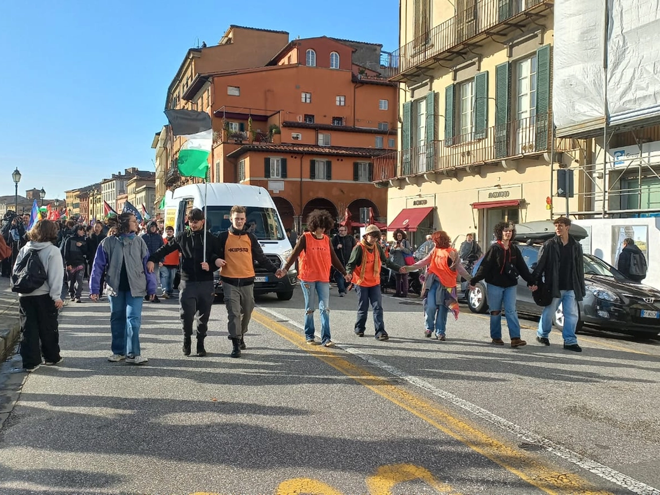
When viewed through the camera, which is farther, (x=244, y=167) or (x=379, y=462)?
(x=244, y=167)

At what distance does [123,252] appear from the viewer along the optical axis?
6.69 meters

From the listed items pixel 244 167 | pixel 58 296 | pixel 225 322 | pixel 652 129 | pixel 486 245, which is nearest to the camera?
pixel 58 296

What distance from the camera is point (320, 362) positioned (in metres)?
6.77

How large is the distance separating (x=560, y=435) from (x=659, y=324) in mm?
5994

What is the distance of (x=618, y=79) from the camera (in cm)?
1513

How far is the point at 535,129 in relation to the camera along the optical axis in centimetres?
1800

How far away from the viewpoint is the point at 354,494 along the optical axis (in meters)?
3.45

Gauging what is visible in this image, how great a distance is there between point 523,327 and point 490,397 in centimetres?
516

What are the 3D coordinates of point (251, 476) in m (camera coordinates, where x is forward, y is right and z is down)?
(3.71, -0.49, 1.43)

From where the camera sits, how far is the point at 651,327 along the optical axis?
937 cm

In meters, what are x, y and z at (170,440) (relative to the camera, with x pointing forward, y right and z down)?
(4.33, -1.16, 1.40)

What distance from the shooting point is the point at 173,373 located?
6.35m

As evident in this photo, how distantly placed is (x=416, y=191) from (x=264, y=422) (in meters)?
20.7

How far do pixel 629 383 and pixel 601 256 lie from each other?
8.86 metres

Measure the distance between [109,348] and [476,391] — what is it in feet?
15.6

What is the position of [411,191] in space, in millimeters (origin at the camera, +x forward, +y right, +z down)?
(25138, 3445, -2362)

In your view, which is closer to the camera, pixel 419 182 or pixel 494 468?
pixel 494 468

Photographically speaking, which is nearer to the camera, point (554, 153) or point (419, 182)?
point (554, 153)

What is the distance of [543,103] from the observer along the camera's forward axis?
17.7 meters

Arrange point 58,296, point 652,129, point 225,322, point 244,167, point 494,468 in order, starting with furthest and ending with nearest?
point 244,167
point 652,129
point 225,322
point 58,296
point 494,468

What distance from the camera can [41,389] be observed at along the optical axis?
5.78 m

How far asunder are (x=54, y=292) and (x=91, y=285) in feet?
2.16
